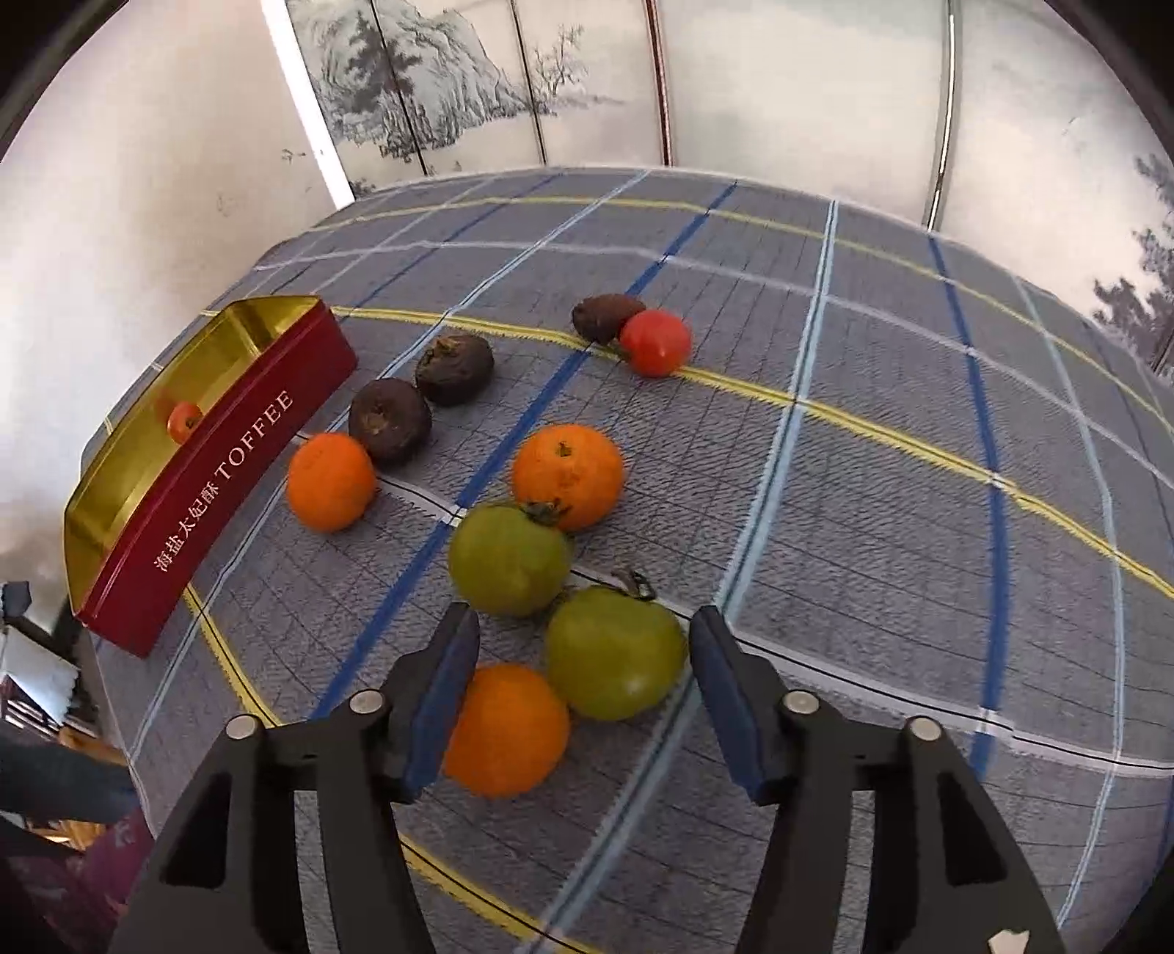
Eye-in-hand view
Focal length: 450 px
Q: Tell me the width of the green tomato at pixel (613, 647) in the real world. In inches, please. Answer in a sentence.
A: It's about 1.4 in across.
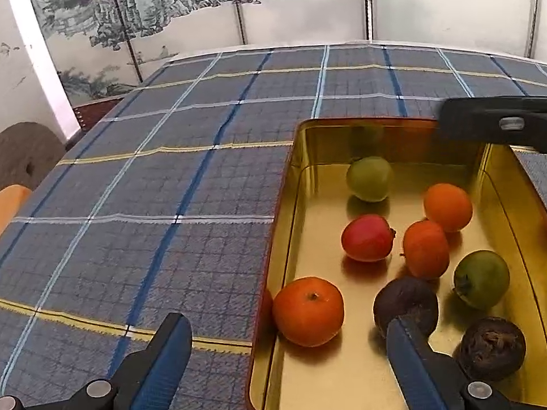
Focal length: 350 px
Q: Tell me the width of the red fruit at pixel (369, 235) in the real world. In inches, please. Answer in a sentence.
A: It's about 1.3 in across.
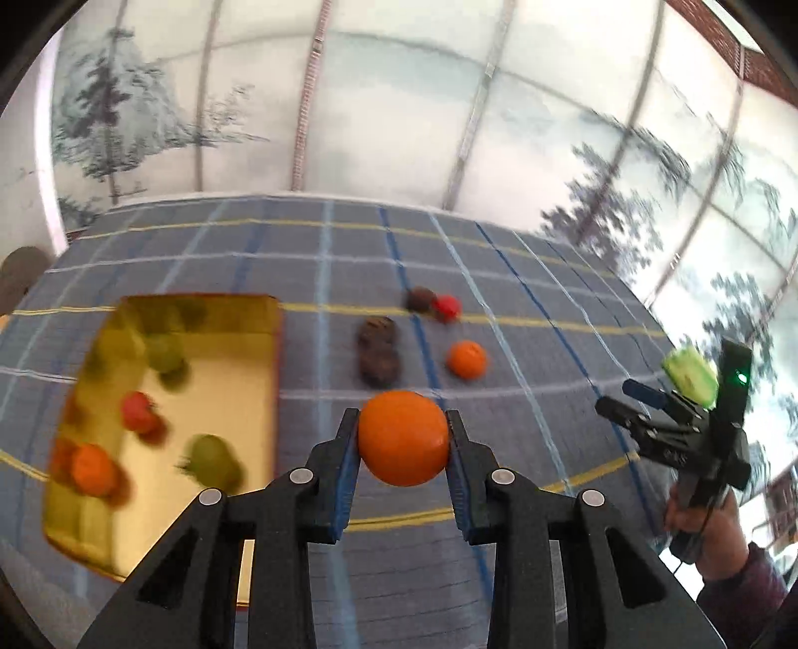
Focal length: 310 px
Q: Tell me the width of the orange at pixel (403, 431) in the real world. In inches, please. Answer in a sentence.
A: It's about 1.2 in across.
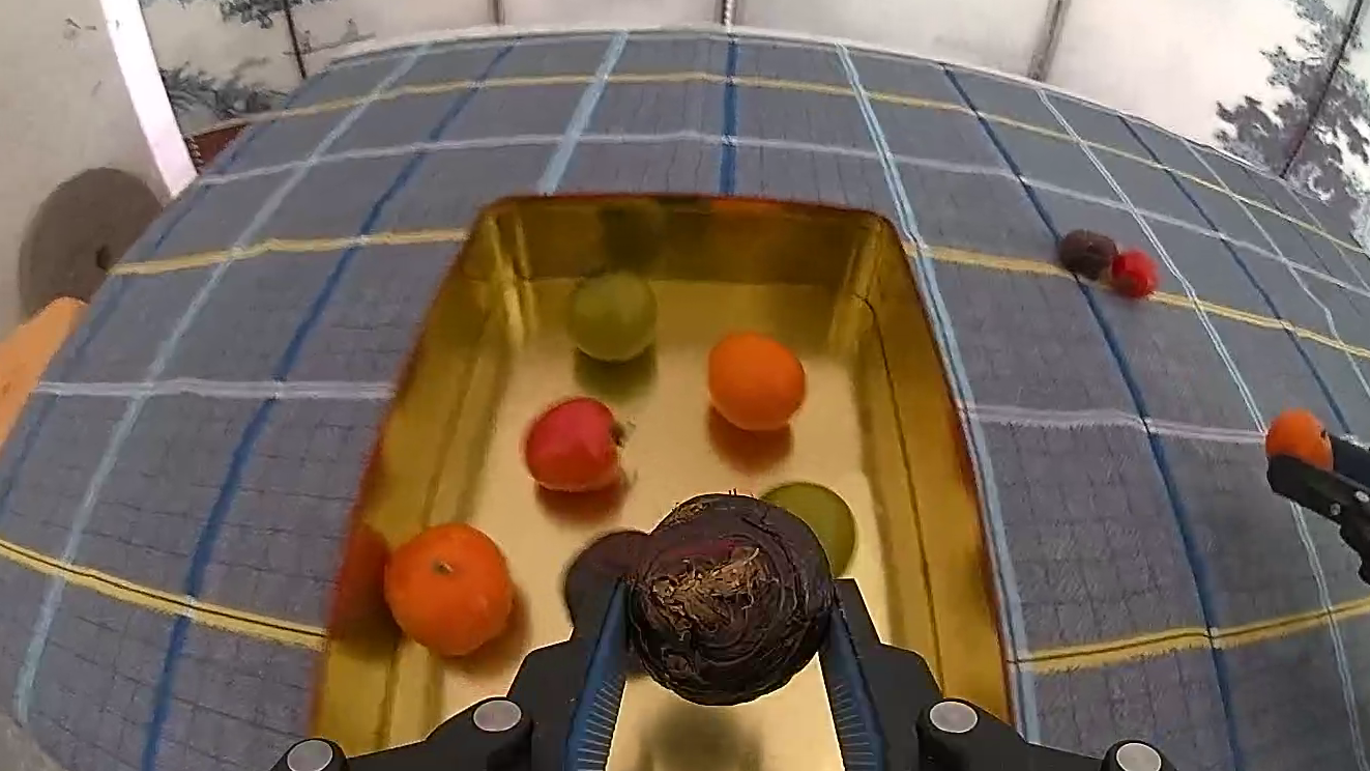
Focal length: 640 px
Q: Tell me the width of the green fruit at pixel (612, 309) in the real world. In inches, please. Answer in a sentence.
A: It's about 1.4 in across.
